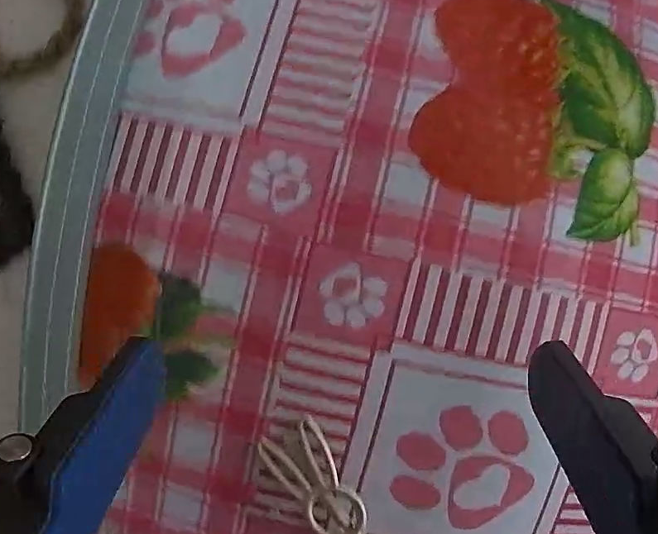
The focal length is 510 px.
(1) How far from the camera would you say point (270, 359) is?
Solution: 0.153 m.
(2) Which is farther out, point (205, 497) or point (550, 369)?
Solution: Point (205, 497).
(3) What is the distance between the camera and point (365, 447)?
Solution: 0.153 m.
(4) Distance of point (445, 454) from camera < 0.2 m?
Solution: Yes.
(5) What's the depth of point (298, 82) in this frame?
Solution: 0.153 m.
